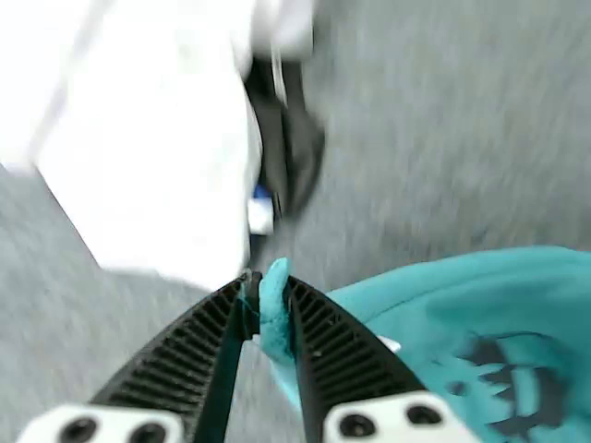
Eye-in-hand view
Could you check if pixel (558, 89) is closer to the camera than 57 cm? Yes
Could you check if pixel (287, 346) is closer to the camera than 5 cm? No
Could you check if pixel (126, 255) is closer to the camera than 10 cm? No
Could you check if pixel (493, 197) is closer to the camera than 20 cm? No
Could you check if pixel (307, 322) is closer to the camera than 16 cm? Yes
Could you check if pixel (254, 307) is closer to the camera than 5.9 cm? No
